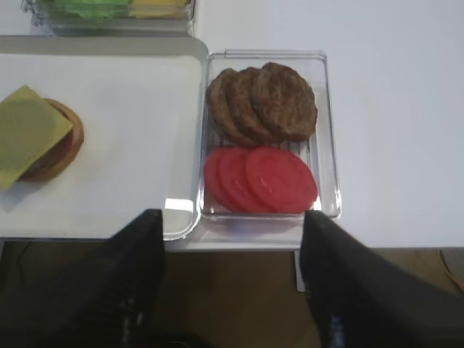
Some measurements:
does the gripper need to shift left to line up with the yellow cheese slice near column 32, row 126 Yes.
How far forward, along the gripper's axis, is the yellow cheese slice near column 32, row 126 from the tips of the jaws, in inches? 10.0 in.
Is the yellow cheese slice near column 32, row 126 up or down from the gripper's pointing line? Down.
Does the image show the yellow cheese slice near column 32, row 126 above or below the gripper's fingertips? Above.
